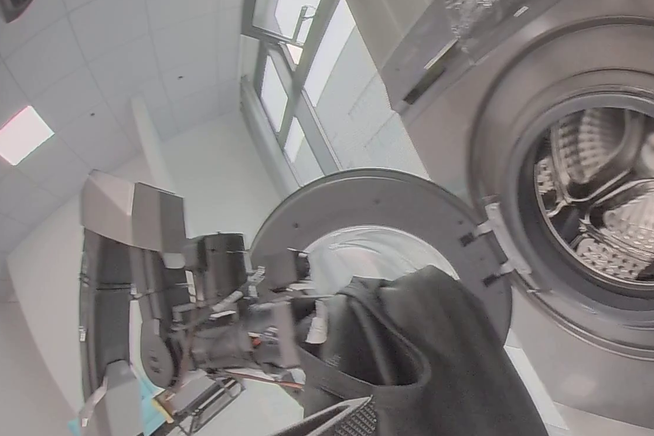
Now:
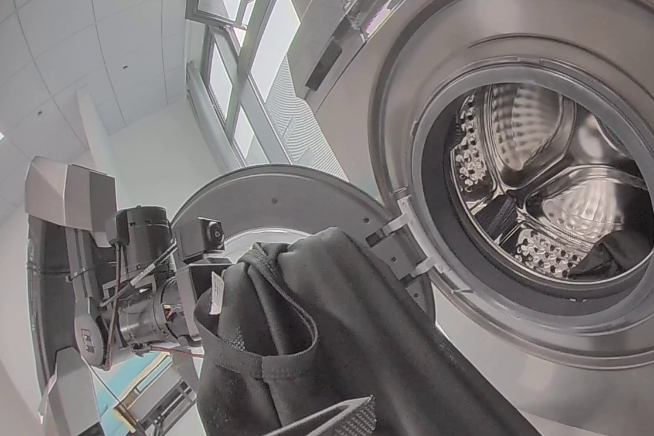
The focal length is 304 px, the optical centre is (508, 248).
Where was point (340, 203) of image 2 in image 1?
[438, 206]
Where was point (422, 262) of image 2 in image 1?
[505, 263]
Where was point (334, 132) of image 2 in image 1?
[427, 143]
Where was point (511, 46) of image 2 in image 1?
[612, 76]
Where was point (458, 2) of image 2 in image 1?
[565, 37]
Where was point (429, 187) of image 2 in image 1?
[521, 195]
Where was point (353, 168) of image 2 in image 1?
[444, 176]
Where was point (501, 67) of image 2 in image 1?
[604, 94]
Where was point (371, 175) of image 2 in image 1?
[464, 183]
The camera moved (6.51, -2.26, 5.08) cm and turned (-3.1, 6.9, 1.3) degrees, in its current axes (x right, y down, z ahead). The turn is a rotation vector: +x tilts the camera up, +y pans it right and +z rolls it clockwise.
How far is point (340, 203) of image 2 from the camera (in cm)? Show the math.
In image 1: (438, 206)
Lens distortion: too large to triangulate
Depth ≈ 37.2 cm
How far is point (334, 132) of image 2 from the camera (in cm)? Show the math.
In image 1: (427, 143)
Lens distortion: too large to triangulate
Depth ≈ 40.6 cm
